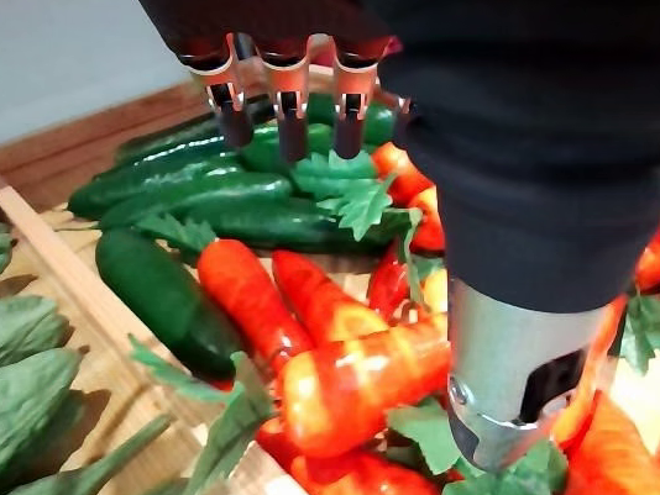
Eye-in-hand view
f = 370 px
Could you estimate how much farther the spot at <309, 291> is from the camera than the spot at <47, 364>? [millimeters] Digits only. 66
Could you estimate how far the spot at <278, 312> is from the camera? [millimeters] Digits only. 235
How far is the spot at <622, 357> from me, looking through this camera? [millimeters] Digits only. 242
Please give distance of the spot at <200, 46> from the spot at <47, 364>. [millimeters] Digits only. 160
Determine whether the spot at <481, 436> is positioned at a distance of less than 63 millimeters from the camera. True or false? false
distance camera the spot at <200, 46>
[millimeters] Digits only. 108
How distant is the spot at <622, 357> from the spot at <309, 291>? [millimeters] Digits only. 205
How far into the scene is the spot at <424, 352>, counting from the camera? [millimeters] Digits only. 167
